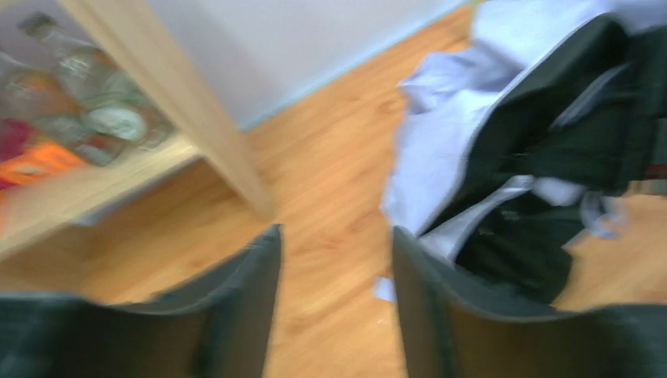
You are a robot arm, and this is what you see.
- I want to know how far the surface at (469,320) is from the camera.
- 65 mm
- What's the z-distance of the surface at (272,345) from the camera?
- 482 mm
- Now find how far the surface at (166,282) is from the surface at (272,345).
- 241 mm
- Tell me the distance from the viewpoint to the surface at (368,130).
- 652 mm
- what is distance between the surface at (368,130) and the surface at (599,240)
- 399 mm
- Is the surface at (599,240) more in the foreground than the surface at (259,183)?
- Yes
